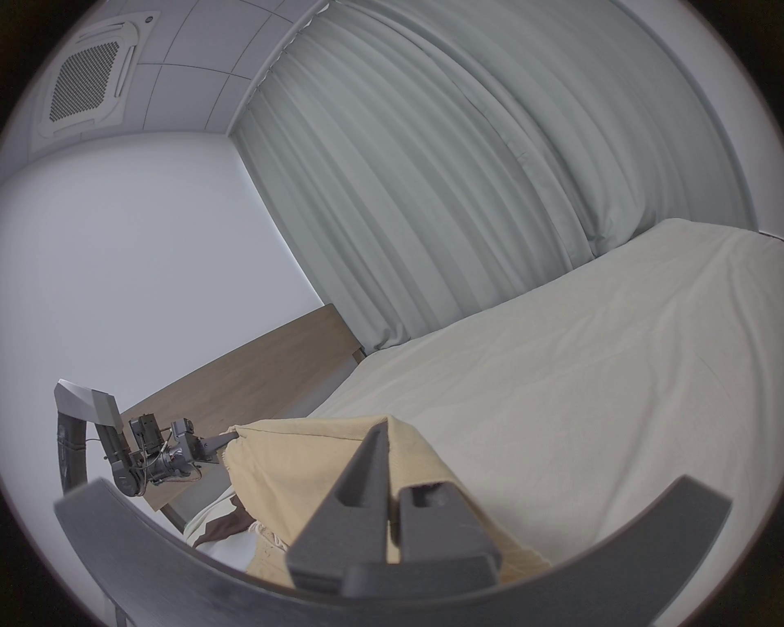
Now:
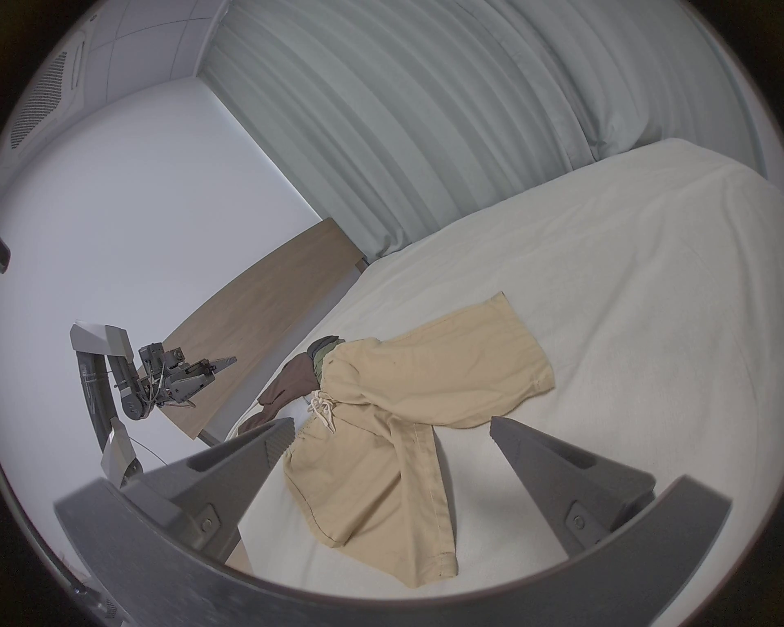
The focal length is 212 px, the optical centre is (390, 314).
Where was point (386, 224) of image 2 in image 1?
[386, 317]
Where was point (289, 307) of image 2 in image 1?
[277, 395]
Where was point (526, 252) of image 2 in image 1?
[538, 377]
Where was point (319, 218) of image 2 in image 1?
[320, 303]
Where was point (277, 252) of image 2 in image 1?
[274, 334]
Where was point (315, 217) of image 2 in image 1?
[317, 301]
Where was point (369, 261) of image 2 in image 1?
[366, 352]
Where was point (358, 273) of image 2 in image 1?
[354, 364]
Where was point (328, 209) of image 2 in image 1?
[330, 295]
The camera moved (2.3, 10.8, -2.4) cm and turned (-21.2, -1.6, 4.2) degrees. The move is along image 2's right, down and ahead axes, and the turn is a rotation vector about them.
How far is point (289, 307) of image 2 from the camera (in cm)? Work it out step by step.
Same point in image 1: (277, 395)
Lens distortion: too large to triangulate
Estimated depth ~ 110.6 cm
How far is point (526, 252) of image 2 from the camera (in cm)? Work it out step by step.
Same point in image 1: (538, 377)
Lens distortion: too large to triangulate
Estimated depth ~ 43.1 cm
